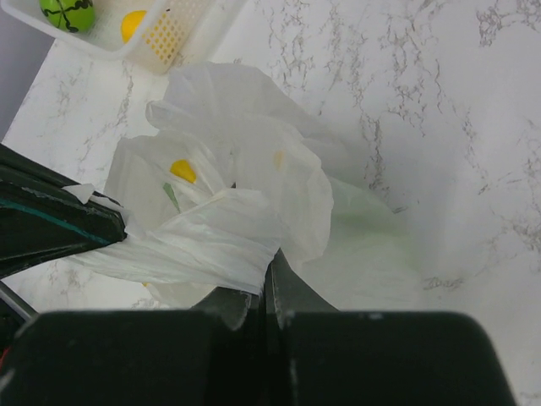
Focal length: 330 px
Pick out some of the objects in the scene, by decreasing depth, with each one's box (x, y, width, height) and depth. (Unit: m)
yellow toy fruit: [121, 10, 26, 33], 0.474 m
white plastic basket: [2, 0, 214, 74], 0.466 m

